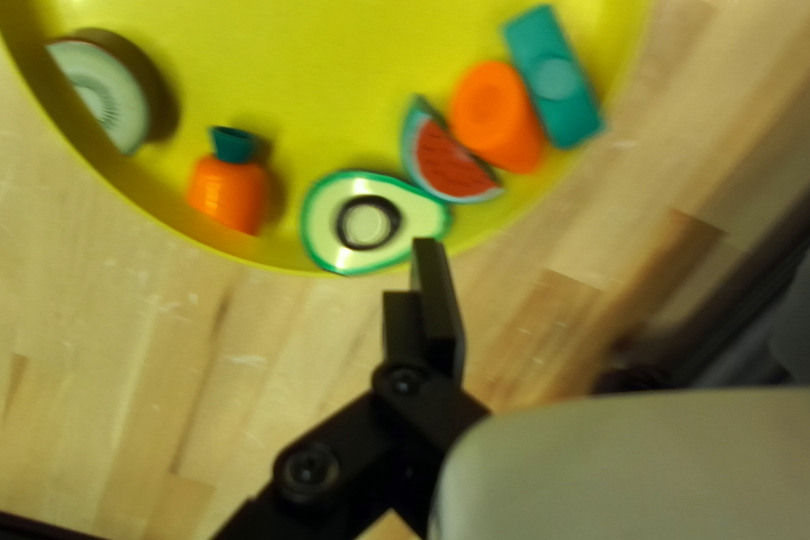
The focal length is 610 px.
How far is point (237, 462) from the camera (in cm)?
39.8
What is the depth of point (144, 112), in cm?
25.0
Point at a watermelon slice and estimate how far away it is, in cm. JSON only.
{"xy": [446, 161], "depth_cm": 25.7}
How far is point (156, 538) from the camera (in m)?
0.445
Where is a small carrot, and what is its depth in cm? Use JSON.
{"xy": [229, 190], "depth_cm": 25.7}
